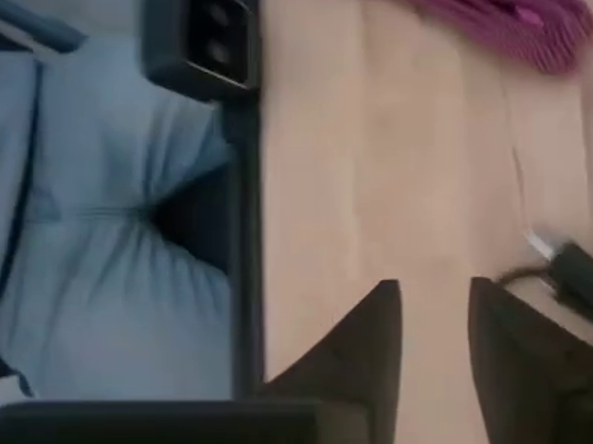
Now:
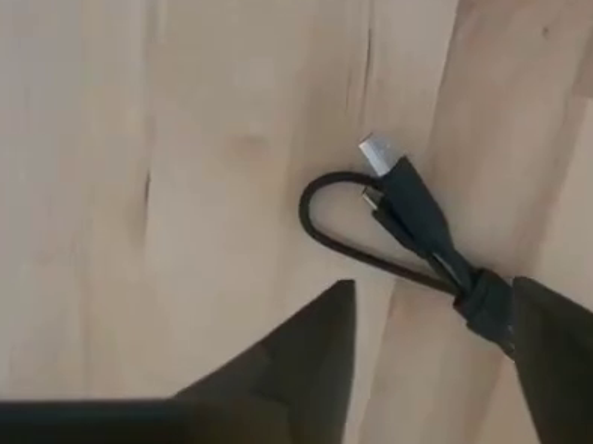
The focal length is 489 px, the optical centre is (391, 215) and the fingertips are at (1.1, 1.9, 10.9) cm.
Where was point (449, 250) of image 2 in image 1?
out of view
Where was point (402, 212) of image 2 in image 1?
[581, 289]
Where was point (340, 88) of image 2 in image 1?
[500, 198]
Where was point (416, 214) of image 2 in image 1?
out of view
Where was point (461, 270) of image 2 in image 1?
out of view
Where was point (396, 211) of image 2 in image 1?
[574, 289]
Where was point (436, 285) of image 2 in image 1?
out of view
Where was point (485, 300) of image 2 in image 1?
out of view
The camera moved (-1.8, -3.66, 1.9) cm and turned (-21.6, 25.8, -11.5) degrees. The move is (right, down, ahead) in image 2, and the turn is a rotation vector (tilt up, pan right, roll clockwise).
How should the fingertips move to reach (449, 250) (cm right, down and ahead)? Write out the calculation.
Match in image 1: out of view, so can't triangulate
Depth by eye ≈ 17.2 cm
Right of the camera = (x - centre x) * depth / focal length = (449 - 391) * 17.2 / 489 = 2.0 cm
Down from the camera = (y - centre y) * depth / focal length = (250 - 215) * 17.2 / 489 = 1.2 cm
From the fingertips = (right, down, depth) - fingertips = (2.0, 1.2, 17.2) - (1.1, 1.9, 10.9) = (0.9, -0.7, 6.3) cm
Between the fingers? no
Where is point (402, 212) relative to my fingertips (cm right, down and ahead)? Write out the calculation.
Match in image 1: (581, 289)
Lens distortion: small
With the camera's turn undone = (581, 289) rotated by (21.6, -25.8, 11.5) degrees = (352, 114)
Disparity in y = 114 - 212 = -98 px
Pixels from centre = 114 - 215 = -101 px
Depth = (focal length * move down - pixels from centre * move ahead) / disparity = (489 * (-3.66) - (-101) * 1.9) / (-98) = (-1789.74 - (-191.9)) / (-98) = -1597.84 / (-98) = 16.3 cm
Right of the camera = (x - centre x) * depth / focal length = (402 - 391) * 16.3 / 489 = 0.4 cm
Down from the camera = (y - centre y) * depth / focal length = (212 - 215) * 16.3 / 489 = -0.1 cm
From the fingertips = (right, down, depth) - fingertips = (0.4, -0.1, 16.3) - (1.1, 1.9, 10.9) = (-0.7, -2.0, 5.4) cm
Between the fingers? no
